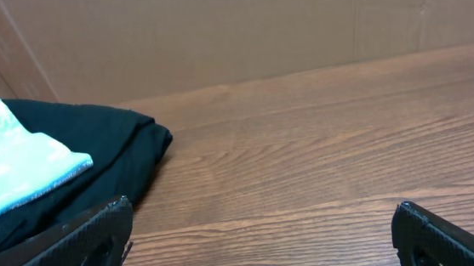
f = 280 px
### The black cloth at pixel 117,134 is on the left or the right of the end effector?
left

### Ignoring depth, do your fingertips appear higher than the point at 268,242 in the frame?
yes

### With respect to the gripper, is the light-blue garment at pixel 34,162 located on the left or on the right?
left

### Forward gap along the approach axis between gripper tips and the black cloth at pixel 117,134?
0.229 m

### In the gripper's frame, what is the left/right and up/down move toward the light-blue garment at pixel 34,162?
0.244 m left, then 0.103 m down

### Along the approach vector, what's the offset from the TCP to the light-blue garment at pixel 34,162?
0.167 m

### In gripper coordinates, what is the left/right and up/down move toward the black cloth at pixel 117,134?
0.186 m left, then 0.105 m down

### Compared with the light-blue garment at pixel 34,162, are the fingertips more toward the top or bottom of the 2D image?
bottom

